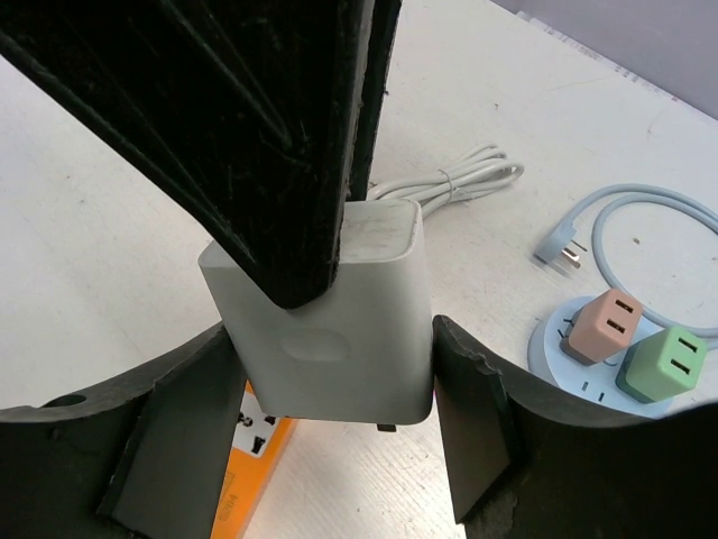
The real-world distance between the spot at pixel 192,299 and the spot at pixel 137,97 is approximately 30.1 centimetres.
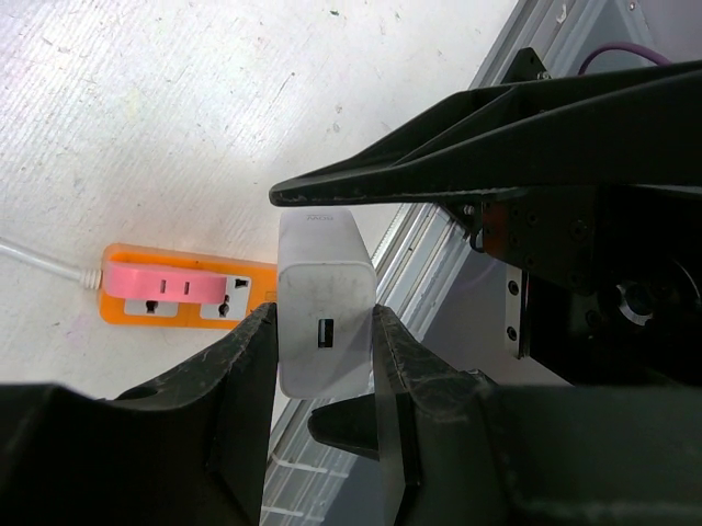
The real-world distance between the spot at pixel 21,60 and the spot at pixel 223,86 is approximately 11.9 centimetres.
